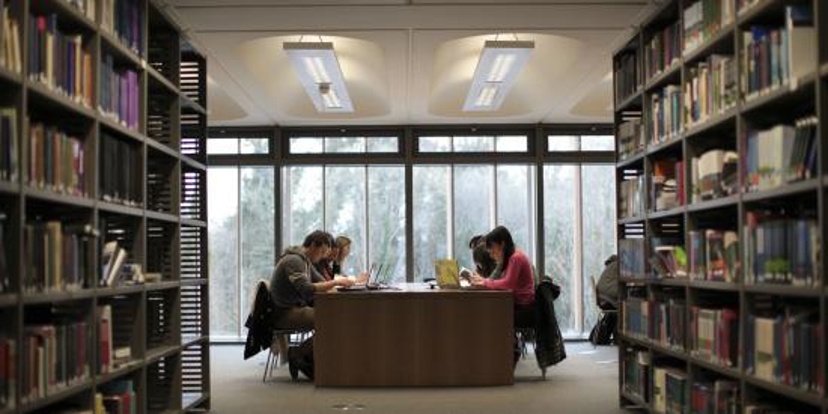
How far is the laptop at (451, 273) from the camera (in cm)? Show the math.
Edge pixels: (435, 274), (469, 274)
Actual span ≈ 28.7 cm
Apparent span = 469 - 435 = 34 px
Focal length ≈ 920 px
Depth = focal length × actual span / apparent span = 920 × 28.7 / 34 = 776.6 cm
